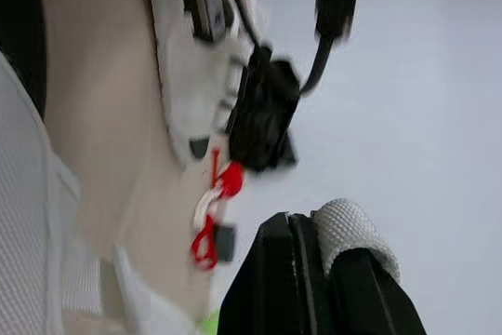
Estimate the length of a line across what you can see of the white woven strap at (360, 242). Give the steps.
True size ≈ 1.2 cm
Edges: (321, 252), (382, 238)
Apparent size = sqrt((382 - 321)^2 + (252 - 238)^2) = 63 px
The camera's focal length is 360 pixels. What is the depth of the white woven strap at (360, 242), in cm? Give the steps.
Distance = focal length * true size / apparent size = 360 * 1.2 / 63 = 6.9 cm
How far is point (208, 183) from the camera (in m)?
0.568
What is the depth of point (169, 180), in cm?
36.8
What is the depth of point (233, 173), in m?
0.613
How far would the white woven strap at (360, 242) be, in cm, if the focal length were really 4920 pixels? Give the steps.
Distance = focal length * true size / apparent size = 4920 * 1.2 / 63 = 93.7 cm
